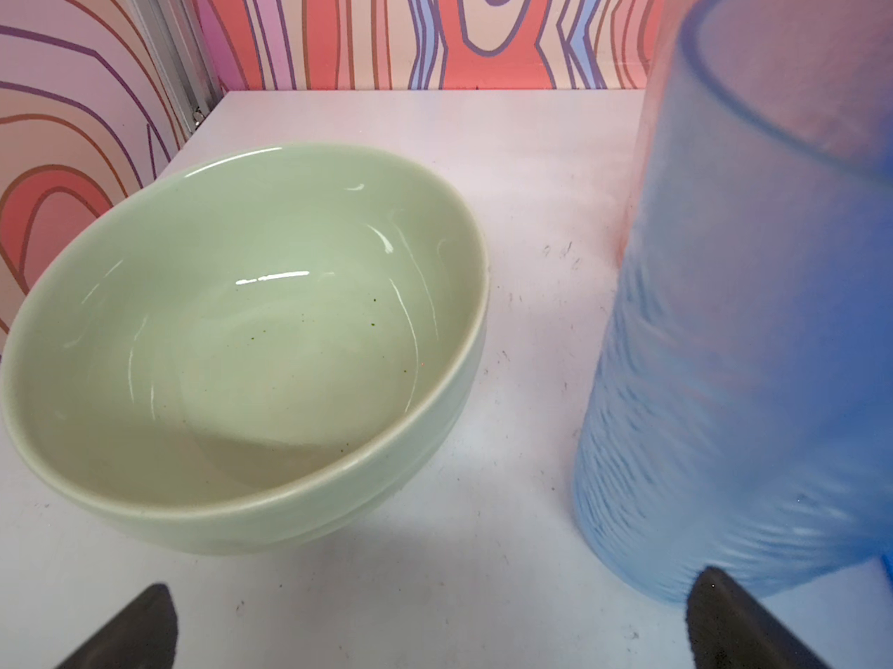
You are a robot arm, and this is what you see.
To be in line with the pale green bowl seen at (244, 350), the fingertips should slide 3 inches to the left.
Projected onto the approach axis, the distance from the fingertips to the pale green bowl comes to 6 inches.
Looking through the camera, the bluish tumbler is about 3 inches away.
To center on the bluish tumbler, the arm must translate right.
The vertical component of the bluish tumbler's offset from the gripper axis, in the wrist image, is 2 inches up.
